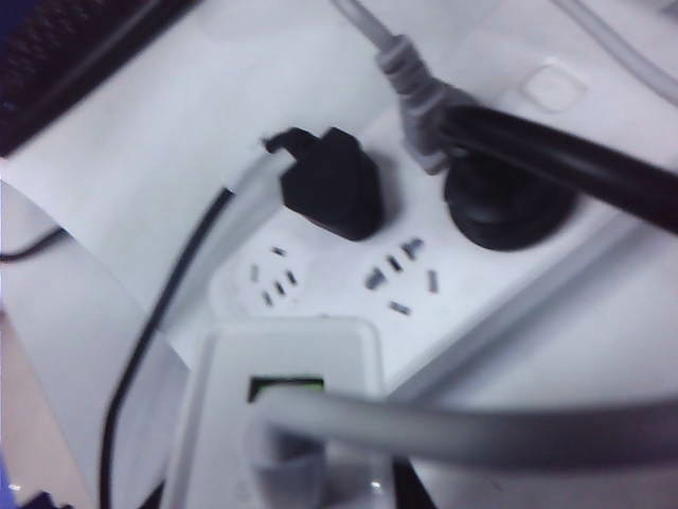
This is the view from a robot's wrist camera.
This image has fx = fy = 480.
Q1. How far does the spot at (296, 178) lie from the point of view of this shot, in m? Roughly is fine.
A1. About 0.18 meters

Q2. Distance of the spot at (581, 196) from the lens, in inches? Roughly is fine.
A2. About 6 inches

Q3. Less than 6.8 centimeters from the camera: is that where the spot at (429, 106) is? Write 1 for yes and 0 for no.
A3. 0

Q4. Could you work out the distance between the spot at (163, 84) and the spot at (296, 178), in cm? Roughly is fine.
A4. About 23 centimeters

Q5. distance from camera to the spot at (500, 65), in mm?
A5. About 173 millimeters

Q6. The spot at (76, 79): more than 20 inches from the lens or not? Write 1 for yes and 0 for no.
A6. 0

